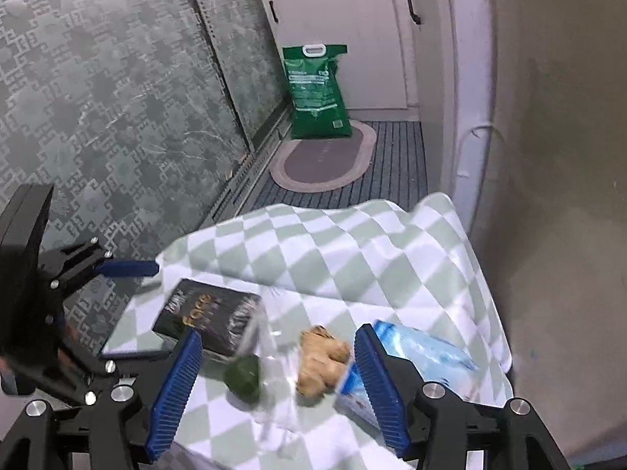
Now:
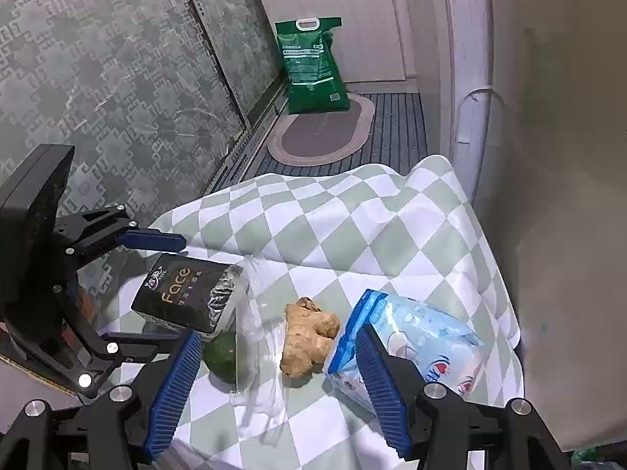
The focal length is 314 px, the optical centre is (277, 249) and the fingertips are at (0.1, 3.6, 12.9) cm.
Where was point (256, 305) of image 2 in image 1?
[272, 331]
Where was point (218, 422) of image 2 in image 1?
[237, 438]
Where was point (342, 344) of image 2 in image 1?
[353, 369]
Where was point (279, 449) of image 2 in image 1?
[295, 462]
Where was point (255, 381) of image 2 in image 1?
[272, 401]
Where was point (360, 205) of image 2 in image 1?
[369, 241]
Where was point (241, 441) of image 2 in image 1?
[260, 455]
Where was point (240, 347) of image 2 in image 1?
[260, 370]
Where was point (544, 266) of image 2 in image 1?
[536, 297]
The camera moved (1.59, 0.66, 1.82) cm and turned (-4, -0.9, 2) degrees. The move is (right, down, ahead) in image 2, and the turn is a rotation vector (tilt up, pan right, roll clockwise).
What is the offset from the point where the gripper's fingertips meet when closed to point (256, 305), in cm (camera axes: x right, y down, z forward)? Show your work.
Same point in image 1: (272, 331)
Lens distortion: small
Corrected for the turn = (272, 331) rotated by (4, 0.9, -2) degrees = (279, 308)
Disparity in x = 279 - 256 = 23 px
Pixels from centre = 279 - 277 = 2 px
Depth = (focal length * move right - pixels from centre * move ahead) / disparity = (314 * 1.59 - 2 * 1.82) / 23 = (499.26 - 3.64) / 23 = 495.62 / 23 = 21.5 cm
Right of the camera = (x - centre x) * depth / focal length = (256 - 277) * 21.5 / 314 = -1.4 cm
Down from the camera = (y - centre y) * depth / focal length = (305 - 249) * 21.5 / 314 = 3.8 cm
Offset = (right, down, depth) - fingertips = (-1.4, 3.8, 21.5) - (0.1, 3.6, 12.9) = (-1.5, 0.2, 8.6) cm
Between the fingers? no
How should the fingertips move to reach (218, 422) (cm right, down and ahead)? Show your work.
Same point in image 1: (237, 438)
Lens distortion: too large to triangulate
Depth by eye ≈ 15.9 cm
Right of the camera ≈ -3.4 cm
Down from the camera ≈ 10.1 cm
Offset = (right, down, depth) - fingertips = (-3.4, 10.1, 15.9) - (0.1, 3.6, 12.9) = (-3.5, 6.5, 3.0) cm
Between the fingers? no
